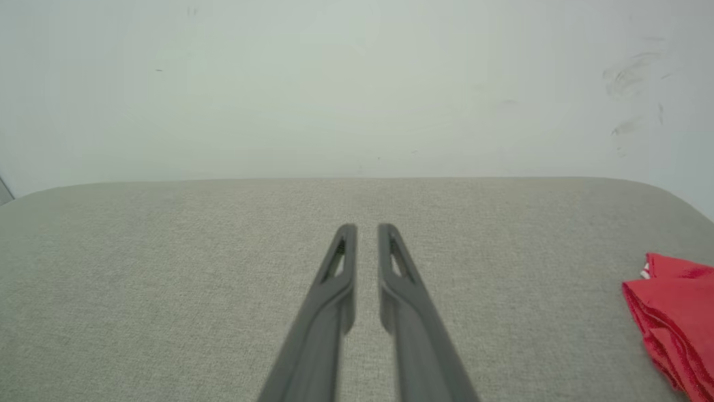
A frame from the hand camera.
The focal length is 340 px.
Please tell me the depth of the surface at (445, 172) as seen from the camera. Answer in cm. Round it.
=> 66 centimeters
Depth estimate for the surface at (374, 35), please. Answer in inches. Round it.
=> 22 inches
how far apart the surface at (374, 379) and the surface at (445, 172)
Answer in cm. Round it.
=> 50 centimeters
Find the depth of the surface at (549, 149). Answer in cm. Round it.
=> 60 centimeters
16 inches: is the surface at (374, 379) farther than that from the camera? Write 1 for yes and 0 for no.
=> 0
